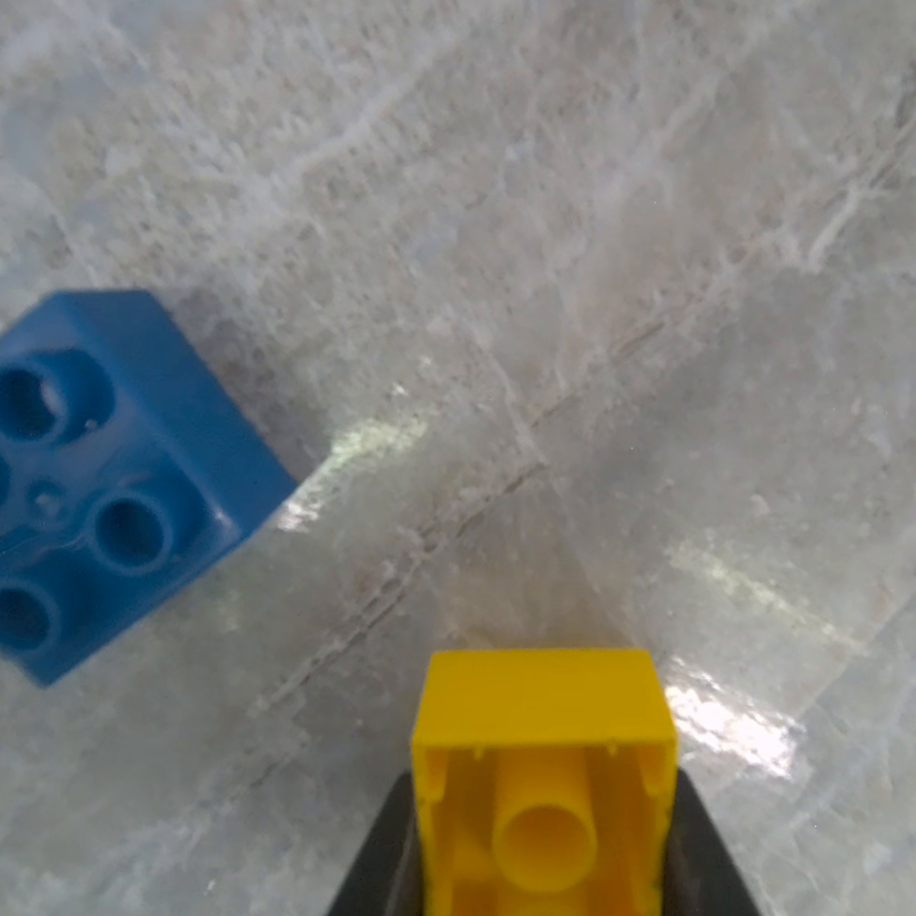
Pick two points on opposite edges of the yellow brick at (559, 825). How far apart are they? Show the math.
Actual size ≈ 3.0 cm
Edge pixels: (419, 825), (667, 825)
Apparent size = 667 - 419 = 248 px
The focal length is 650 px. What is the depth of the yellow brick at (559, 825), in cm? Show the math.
Distance from the camera = focal length · actual size / apparent size = 650 · 3.0 / 248 = 7.9 cm
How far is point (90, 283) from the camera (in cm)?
8.7
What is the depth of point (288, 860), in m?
0.105
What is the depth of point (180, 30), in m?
0.081
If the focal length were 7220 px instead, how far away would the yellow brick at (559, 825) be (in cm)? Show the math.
Distance from the camera = focal length · actual size / apparent size = 7220 · 3.0 / 248 = 87.3 cm
